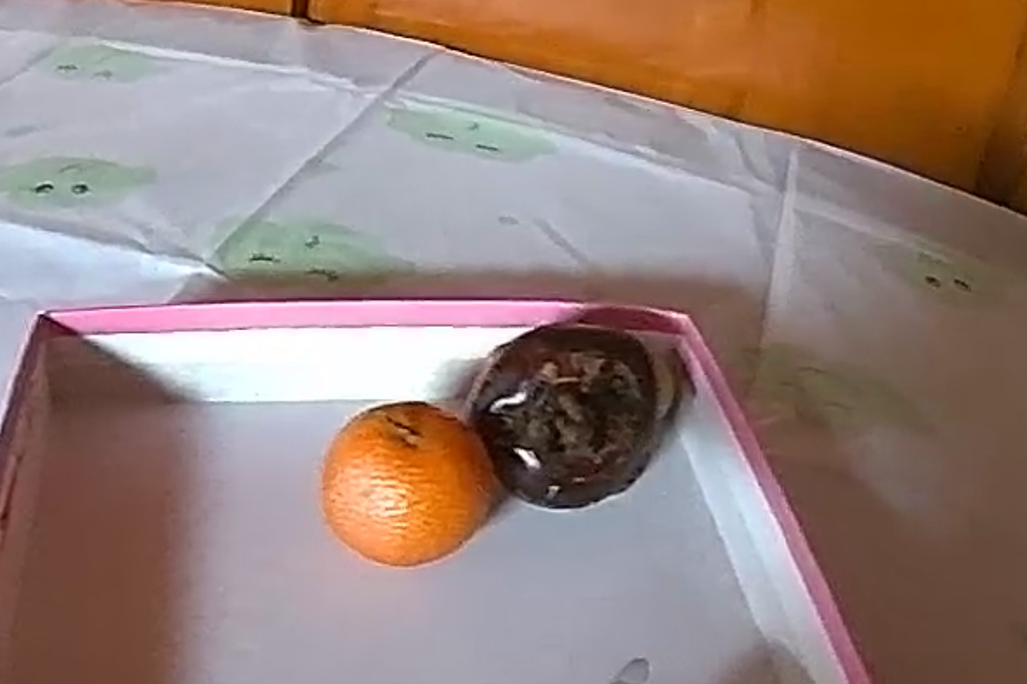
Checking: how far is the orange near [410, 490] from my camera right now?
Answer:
Estimated at 23.8 cm.
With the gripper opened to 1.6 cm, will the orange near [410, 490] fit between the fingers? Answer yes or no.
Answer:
No.
